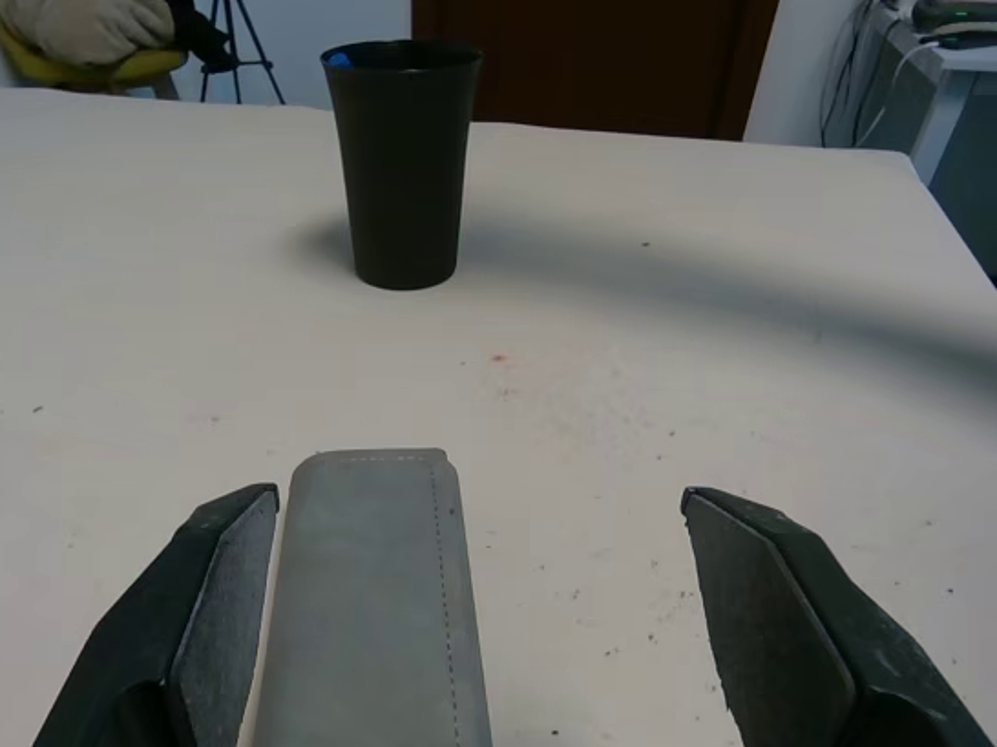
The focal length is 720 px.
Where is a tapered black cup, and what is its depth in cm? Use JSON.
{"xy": [402, 94], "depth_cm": 32.6}
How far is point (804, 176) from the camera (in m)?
0.539
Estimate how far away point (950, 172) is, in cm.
163.4
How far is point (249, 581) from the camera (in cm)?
10.4
